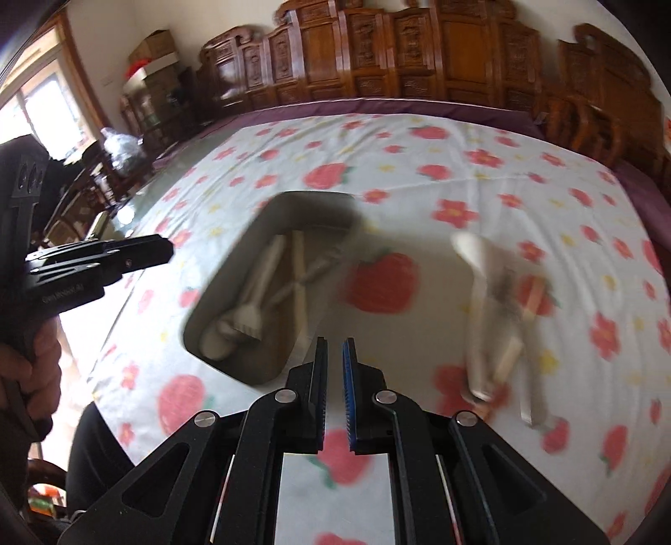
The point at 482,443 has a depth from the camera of 5.3 centimeters.
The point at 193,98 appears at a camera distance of 131.1 centimeters.
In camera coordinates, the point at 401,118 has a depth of 49.6 centimeters.
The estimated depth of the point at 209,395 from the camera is 21.8 centimeters.
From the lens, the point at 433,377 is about 19.1 centimeters away.
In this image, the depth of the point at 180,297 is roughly 30.5 centimeters.
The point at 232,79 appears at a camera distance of 118.2 centimeters.
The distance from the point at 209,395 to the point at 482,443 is 24.4 centimeters.
